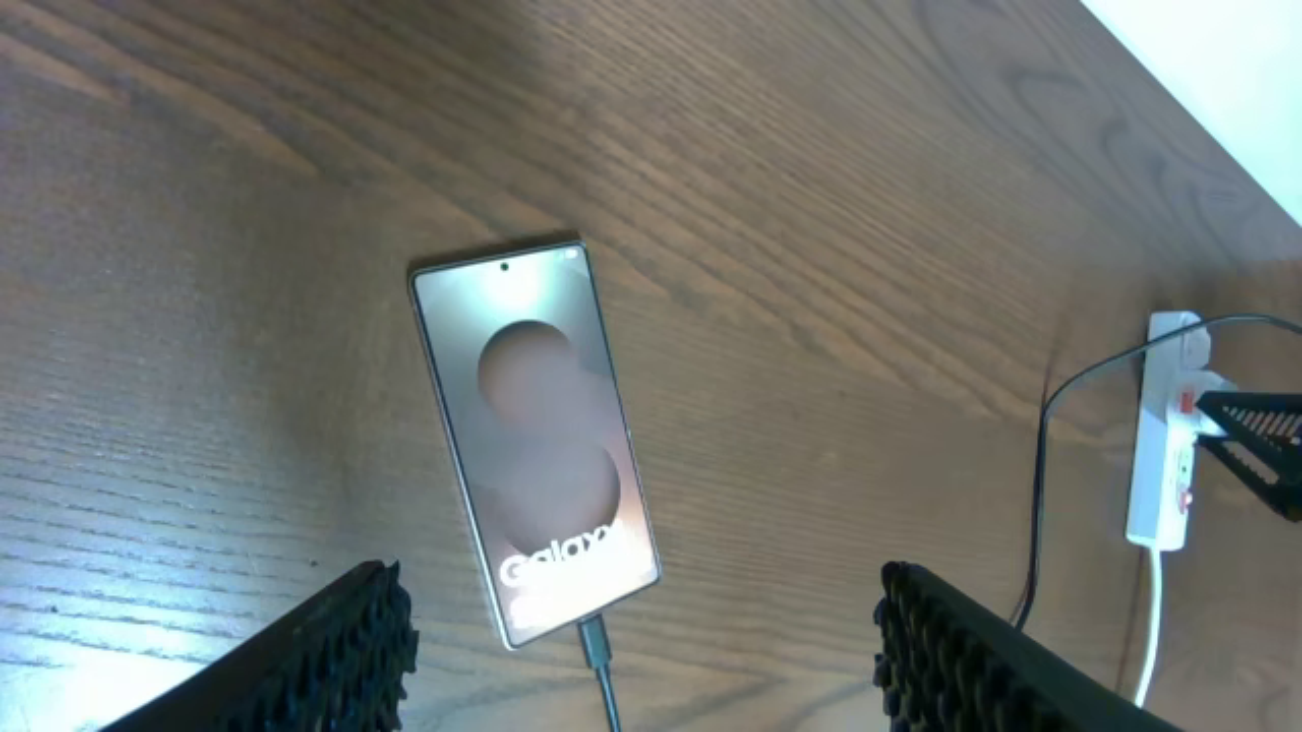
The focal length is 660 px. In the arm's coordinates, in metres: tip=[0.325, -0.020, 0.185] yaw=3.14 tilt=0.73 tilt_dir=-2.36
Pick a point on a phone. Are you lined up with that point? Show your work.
Phone: at (509, 312)
Going straight down, the gripper lands at: (392, 465)
Gap right in the image ≈ 0.043 m
Gap up in the image ≈ 0.063 m
Image right, in the arm's axes = (cos(yaw), sin(yaw)) = (cos(3.14), sin(3.14)) = (-1.000, 0.002)
Image up, in the arm's axes = (-sin(yaw), cos(yaw)) = (-0.002, -1.000)
Move = gap right * image right + gap up * image up = 0.043 * (-1.000, 0.002) + 0.063 * (-0.002, -1.000) = (-0.043, -0.063) m
Goal = tip + move = (0.325, -0.020) + (-0.043, -0.063) = (0.282, -0.083) m
Distance to move = sqrt((-0.043)^2 + (-0.063)^2) = 0.076 m
Lined up (within 0.02 m)? 0.076 >= 0.02, so no
